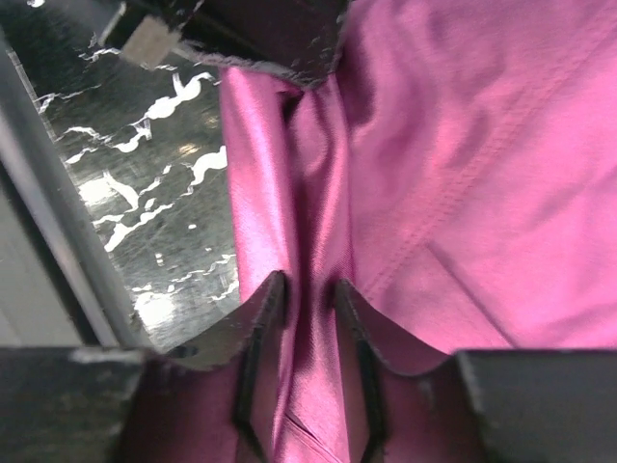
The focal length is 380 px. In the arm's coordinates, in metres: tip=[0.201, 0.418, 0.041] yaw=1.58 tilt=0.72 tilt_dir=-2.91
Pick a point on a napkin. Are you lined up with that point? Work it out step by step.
Napkin: at (463, 174)
Where the gripper would land if lowered straight down: (309, 282)
Error right in the image ~ 0.059 m
Error up in the image ~ 0.043 m
Image right, in the arm's axes = (cos(yaw), sin(yaw)) = (cos(1.58), sin(1.58)) = (-0.009, 1.000)
Image up, in the arm's axes = (-sin(yaw), cos(yaw)) = (-1.000, -0.009)
Move = error right * image right + error up * image up = 0.059 * (-0.009, 1.000) + 0.043 * (-1.000, -0.009) = (-0.044, 0.059) m
Goal = tip + move = (0.201, 0.418) + (-0.044, 0.059) = (0.157, 0.477) m
Length of the move = sqrt((-0.044)**2 + 0.059**2) = 0.074 m
Lined up (within 0.02 m)? 0.074 >= 0.02, so no
